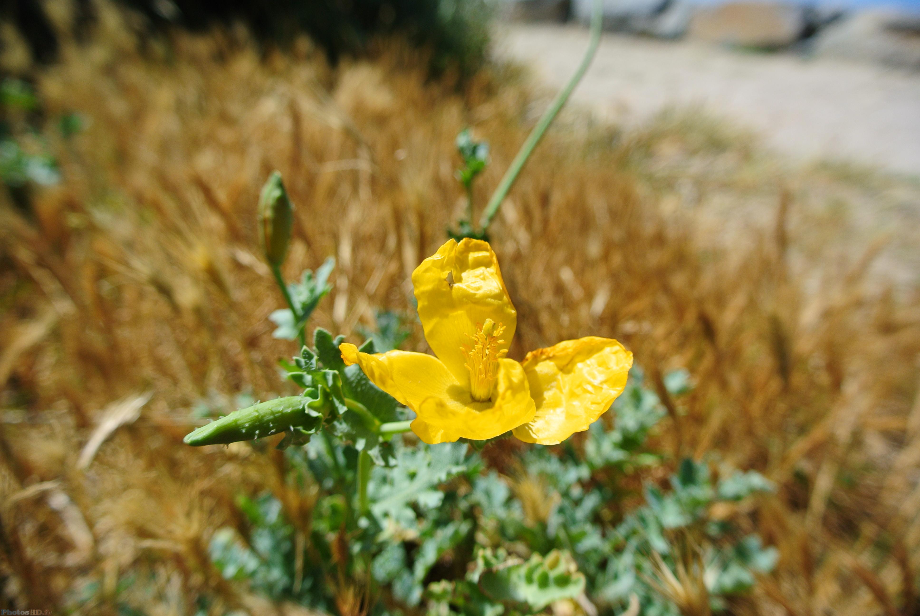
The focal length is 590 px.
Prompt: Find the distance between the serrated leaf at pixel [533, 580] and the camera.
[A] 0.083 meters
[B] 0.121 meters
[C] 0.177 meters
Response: [C] 0.177 meters

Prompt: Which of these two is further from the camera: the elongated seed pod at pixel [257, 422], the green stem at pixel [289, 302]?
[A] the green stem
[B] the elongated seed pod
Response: [A] the green stem

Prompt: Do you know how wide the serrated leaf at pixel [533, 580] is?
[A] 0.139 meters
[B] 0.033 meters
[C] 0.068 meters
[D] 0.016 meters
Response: [D] 0.016 meters

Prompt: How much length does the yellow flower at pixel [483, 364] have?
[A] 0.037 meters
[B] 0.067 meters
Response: [B] 0.067 meters

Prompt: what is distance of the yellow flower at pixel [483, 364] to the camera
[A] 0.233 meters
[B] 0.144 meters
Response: [B] 0.144 meters

